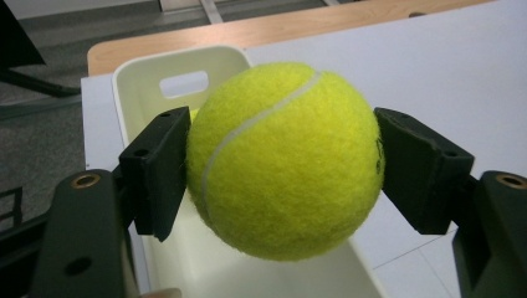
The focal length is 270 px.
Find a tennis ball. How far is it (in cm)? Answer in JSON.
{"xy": [286, 162], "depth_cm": 7.6}
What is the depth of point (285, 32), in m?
0.430
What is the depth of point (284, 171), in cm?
7.6
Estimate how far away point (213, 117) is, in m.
0.087
